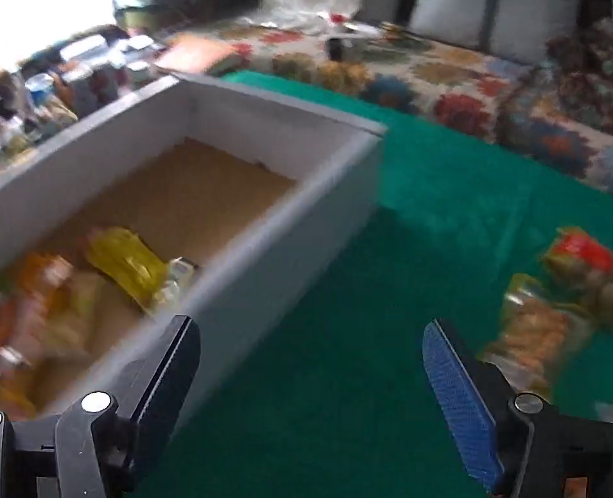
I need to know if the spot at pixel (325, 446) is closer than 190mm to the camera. nope
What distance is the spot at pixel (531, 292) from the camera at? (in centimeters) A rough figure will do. 32cm
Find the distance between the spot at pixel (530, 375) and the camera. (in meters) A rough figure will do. 0.28m
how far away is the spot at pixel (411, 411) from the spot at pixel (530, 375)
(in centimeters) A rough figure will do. 10cm
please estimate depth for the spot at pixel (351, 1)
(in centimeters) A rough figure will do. 120cm
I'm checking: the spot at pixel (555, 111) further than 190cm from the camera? nope
